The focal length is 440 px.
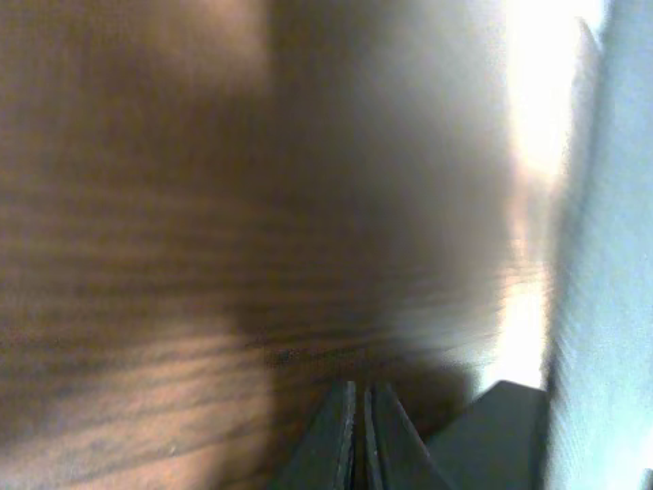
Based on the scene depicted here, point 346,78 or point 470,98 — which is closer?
point 346,78

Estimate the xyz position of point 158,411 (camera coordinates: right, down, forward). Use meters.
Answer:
(-0.042, 0.042, 0.115)

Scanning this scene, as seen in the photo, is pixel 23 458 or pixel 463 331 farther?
pixel 463 331

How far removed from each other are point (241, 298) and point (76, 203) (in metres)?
0.051

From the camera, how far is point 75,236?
9.9 cm

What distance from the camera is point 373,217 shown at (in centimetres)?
18.0

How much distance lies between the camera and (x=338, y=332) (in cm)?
16.7

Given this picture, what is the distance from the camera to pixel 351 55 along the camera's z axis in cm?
16.5

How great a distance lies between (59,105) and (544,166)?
1.153 feet

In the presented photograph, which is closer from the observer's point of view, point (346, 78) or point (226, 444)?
point (226, 444)

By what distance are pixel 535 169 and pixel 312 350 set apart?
0.856ft

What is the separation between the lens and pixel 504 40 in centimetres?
27.8

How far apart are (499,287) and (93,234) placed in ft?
0.849

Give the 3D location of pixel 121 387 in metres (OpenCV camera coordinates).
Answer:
(-0.048, 0.034, 0.108)

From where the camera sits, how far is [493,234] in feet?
0.914

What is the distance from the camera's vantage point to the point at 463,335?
25.2 centimetres

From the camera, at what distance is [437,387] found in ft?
0.757
